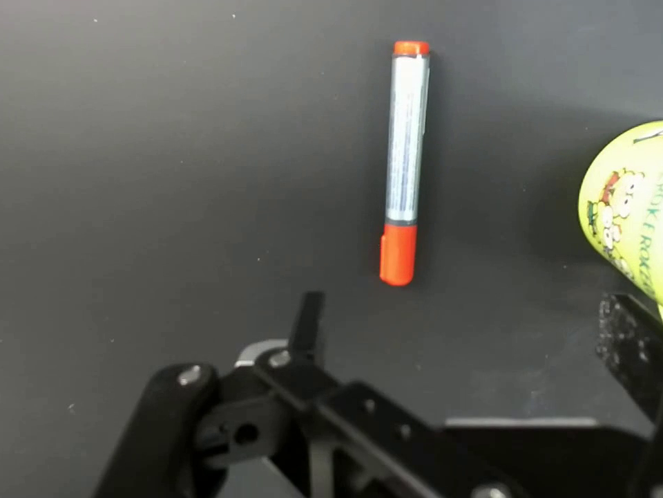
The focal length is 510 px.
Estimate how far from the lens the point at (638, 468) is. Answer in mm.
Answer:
72 millimeters
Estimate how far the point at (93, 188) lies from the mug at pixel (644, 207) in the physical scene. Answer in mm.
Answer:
285 millimeters
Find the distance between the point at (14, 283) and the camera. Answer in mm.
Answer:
324 millimeters
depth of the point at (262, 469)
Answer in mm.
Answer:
352 millimeters
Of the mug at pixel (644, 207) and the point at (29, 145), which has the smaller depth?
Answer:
the mug at pixel (644, 207)
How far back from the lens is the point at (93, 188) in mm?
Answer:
300 millimeters
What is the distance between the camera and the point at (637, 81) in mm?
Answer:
256 millimeters
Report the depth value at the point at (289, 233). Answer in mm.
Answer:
299 millimeters
